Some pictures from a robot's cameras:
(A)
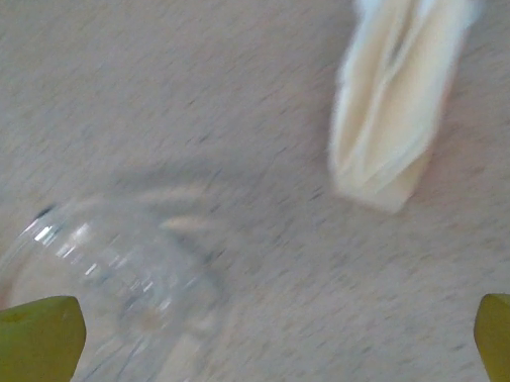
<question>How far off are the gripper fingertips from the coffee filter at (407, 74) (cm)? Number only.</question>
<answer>16.2</answer>
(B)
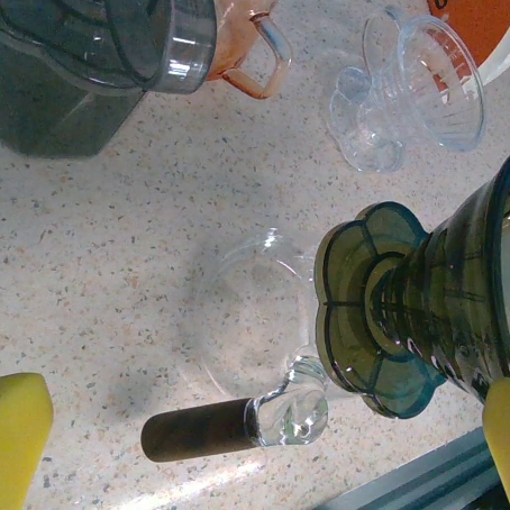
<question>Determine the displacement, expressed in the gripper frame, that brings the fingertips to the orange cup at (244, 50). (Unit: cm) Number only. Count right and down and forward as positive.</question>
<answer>-1.5, -5.4, 23.1</answer>
